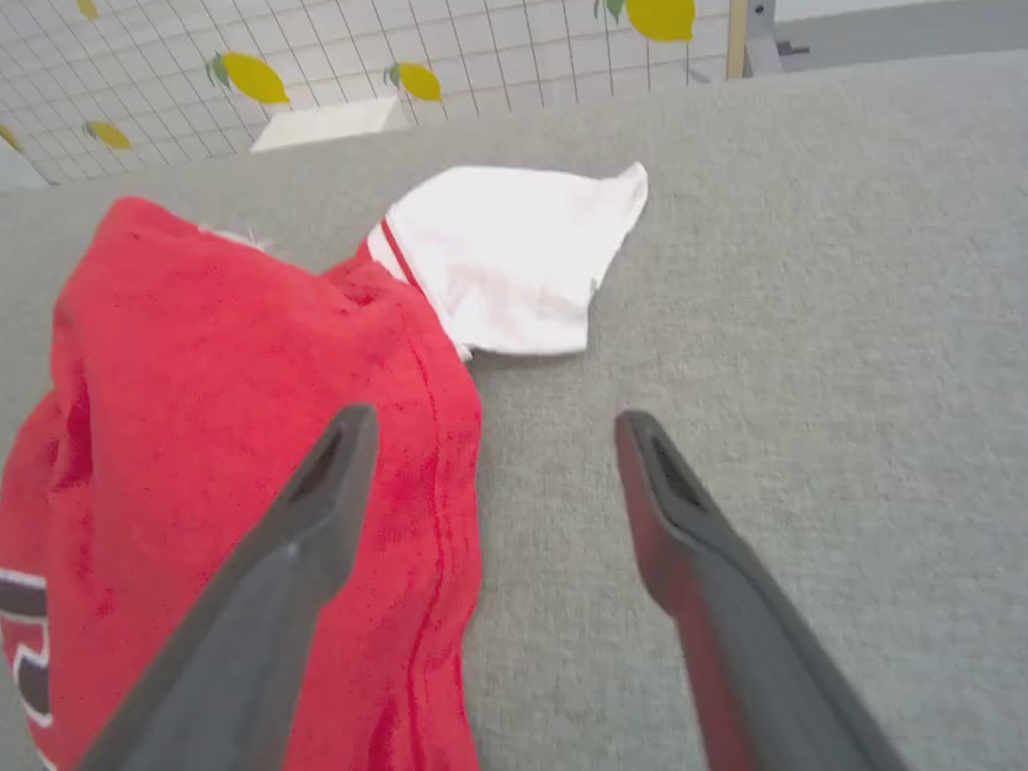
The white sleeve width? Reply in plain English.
To grasp the white sleeve, the gripper must open about 0.097 m.
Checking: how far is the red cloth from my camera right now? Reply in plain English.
From the lens, the red cloth is about 0.173 m away.
